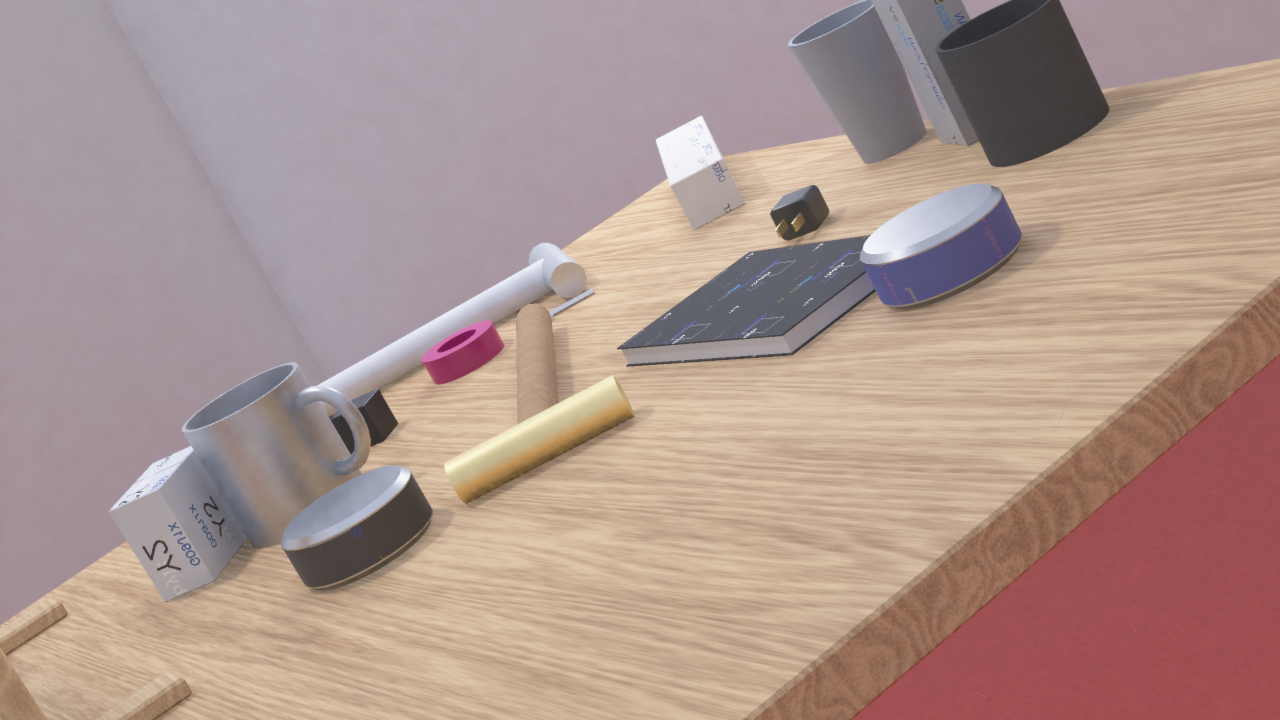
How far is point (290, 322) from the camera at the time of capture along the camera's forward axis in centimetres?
549.9

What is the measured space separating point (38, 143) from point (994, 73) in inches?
153.64

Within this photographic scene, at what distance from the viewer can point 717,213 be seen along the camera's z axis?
1.633 m

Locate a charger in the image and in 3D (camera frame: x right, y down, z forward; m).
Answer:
(799, 213), at (0.104, -0.096, 1.459)

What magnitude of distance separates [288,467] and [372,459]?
0.334 ft

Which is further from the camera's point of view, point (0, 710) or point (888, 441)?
point (0, 710)

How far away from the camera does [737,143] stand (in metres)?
4.942

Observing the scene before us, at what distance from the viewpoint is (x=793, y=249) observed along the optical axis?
1.389 m

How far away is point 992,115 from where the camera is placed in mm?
1358

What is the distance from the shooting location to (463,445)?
1.408m

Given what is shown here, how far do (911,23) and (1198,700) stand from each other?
1.291 metres

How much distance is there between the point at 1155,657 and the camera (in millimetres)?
2629

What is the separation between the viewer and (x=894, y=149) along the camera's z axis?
1540 mm

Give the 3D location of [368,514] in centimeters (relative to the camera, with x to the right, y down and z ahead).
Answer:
(-15.2, 8.6, 124.6)

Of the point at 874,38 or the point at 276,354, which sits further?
the point at 276,354

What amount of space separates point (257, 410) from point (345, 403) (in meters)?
0.055

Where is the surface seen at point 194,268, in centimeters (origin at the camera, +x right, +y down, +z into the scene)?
(-104.7, -21.5, 524.4)

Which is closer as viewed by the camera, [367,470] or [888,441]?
[888,441]
